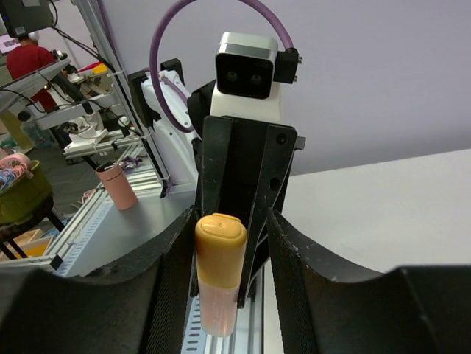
Input: Is the yellow cap near (221, 234) small enough across to fit a 1 cm opening? (Y/N)
Output: N
Input: Need depth of the yellow cap near (221, 234) from the camera. Round it. Answer in a sentence.
Output: The yellow cap near (221, 234) appears at a camera distance of 12 cm.
